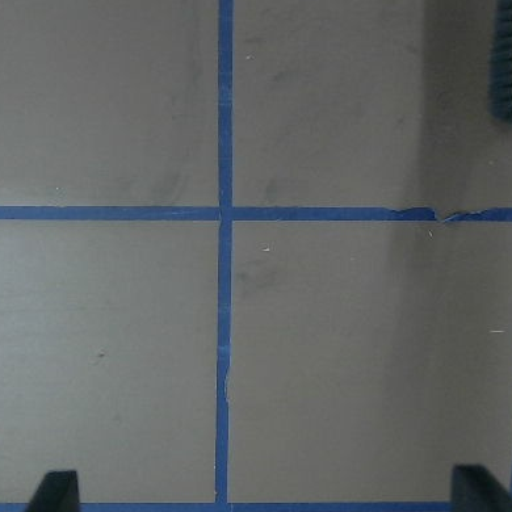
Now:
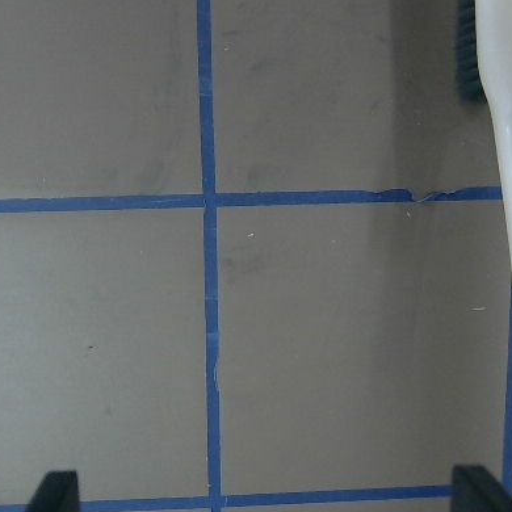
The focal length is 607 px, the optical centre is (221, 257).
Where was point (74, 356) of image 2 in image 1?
[84, 364]
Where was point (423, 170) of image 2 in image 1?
[448, 188]
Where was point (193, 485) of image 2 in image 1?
[200, 491]
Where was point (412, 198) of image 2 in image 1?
[435, 218]
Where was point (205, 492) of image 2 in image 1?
[211, 499]
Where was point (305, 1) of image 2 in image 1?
[333, 8]
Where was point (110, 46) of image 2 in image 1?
[128, 51]
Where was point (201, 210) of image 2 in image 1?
[216, 223]
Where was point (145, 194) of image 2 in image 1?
[159, 206]
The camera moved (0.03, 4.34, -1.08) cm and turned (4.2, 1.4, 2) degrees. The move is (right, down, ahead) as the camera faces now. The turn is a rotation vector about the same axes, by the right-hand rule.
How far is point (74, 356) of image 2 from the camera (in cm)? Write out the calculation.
Match in image 1: (84, 364)
Lens distortion: small
Without the rotation = (84, 364) rotated by (-4.2, -1.4, -2) degrees = (71, 416)
Parallax in y = 416 - 356 = 60 px
Pixels from centre = 416 - 257 = 159 px
Depth = (focal length · move down - pixels from centre · move ahead) / parallax = (607 · 4.34 - 159 · (-1.08)) / 60 = (2634.38 - (-171.72)) / 60 = 2806.1 / 60 = 46.8 cm
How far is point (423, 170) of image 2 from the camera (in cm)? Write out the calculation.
Match in image 1: (448, 188)
Lens distortion: small
Without the rotation = (448, 188) rotated by (-4.2, -1.4, -2) degrees = (428, 226)
Parallax in y = 226 - 170 = 56 px
Pixels from centre = 226 - 257 = -31 px
Depth = (focal length · move down - pixels from centre · move ahead) / parallax = (607 · 4.34 - (-31) · (-1.08)) / 56 = (2634.38 - 33.48) / 56 = 2600.9 / 56 = 46.4 cm
